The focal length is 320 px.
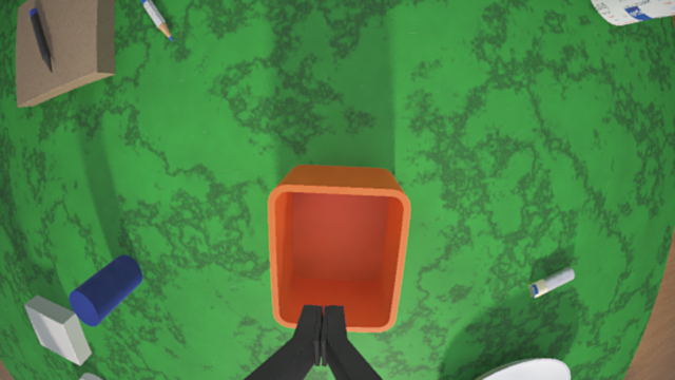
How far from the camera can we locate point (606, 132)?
0.23m

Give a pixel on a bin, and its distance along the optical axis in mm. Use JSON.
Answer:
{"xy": [338, 244], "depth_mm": 258}

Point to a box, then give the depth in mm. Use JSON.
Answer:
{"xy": [69, 46], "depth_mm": 196}

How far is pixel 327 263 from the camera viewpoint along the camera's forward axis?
0.26 meters

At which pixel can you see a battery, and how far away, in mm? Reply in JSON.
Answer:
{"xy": [551, 282], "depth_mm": 253}

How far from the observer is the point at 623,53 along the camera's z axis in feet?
0.67

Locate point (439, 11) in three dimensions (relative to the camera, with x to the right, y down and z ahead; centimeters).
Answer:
(7.9, -13.8, 21.1)

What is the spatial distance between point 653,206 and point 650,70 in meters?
0.16

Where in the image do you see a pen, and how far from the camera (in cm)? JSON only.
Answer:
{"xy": [40, 37], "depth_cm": 18.4}

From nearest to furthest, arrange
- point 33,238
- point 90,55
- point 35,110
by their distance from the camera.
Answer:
1. point 90,55
2. point 35,110
3. point 33,238

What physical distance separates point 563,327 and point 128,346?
534mm

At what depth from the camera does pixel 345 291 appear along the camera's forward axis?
0.818 feet

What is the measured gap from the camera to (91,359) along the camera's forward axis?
1.071ft

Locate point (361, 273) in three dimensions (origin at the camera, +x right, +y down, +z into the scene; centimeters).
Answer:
(2.0, 7.1, 26.4)

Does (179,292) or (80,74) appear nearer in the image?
(80,74)

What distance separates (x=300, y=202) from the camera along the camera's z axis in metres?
0.25

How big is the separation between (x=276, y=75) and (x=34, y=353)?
0.67m

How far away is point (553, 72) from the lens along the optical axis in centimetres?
21.7

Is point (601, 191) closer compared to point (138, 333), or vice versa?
point (601, 191)

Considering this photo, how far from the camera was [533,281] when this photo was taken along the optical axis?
267 mm

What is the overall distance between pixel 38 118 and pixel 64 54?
0.347 ft

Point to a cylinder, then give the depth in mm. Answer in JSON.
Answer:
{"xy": [105, 289], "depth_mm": 222}
